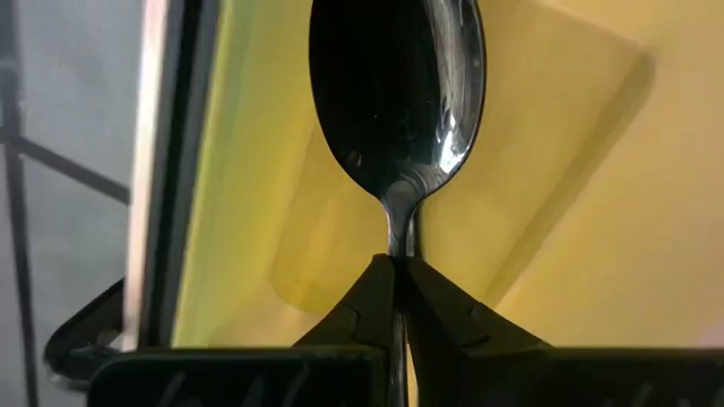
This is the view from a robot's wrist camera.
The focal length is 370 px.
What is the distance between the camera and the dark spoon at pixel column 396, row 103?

91 millimeters

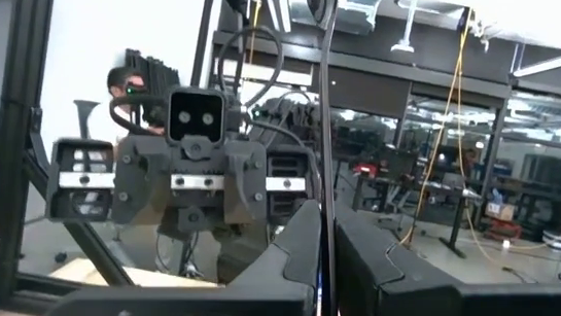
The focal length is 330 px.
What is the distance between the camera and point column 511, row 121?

4373 millimeters

